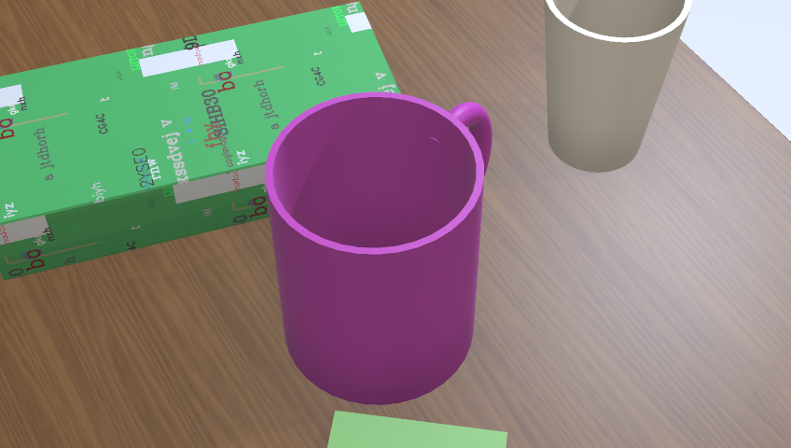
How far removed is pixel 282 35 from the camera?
636 mm

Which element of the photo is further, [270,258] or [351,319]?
[270,258]

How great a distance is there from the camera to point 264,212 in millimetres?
605

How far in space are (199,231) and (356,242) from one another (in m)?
0.076

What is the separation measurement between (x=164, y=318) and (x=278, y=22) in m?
0.164

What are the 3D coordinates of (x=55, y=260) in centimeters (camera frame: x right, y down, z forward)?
(-15.5, 1.7, 58.7)

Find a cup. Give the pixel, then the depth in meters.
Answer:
[606,75], 0.568 meters

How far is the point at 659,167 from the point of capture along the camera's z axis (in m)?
0.629

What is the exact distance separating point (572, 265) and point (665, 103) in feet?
0.392

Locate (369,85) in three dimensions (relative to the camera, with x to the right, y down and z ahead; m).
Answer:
(-0.012, -0.066, 0.612)

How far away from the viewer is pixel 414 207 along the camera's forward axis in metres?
0.564

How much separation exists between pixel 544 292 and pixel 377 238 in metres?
0.079

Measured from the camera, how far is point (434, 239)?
470 mm

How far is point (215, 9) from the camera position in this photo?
706 millimetres

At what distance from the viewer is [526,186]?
0.622 m

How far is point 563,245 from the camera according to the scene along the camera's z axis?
59.8 cm

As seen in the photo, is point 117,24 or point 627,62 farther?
point 117,24

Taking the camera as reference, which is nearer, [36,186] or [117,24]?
[36,186]
